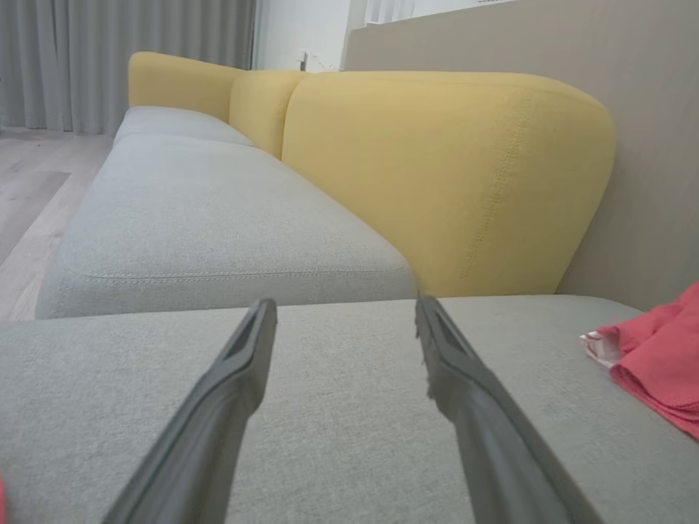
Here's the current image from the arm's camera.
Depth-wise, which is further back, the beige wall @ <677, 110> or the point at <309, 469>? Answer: The beige wall @ <677, 110>
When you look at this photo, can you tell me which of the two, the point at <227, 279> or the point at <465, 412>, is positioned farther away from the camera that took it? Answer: The point at <227, 279>
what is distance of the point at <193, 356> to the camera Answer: 257 mm
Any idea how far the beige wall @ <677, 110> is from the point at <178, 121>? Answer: 1816 mm
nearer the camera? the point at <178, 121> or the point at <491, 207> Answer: The point at <491, 207>
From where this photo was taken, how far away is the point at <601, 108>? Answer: 609 mm
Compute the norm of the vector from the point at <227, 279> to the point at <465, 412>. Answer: 443 mm
